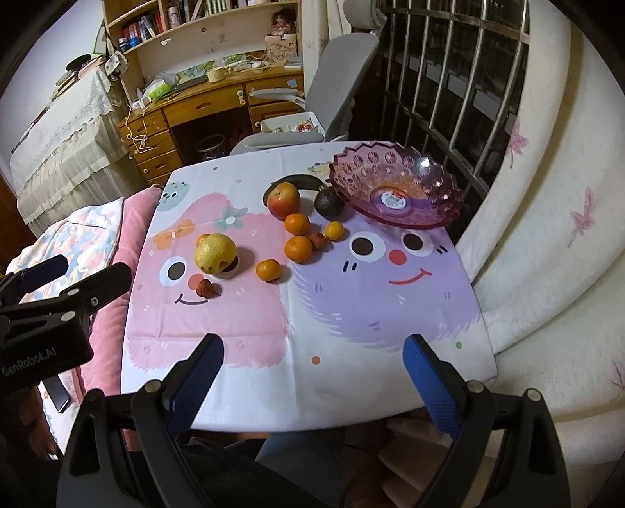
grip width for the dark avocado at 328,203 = 4.9 cm.
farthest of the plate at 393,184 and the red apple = The plate.
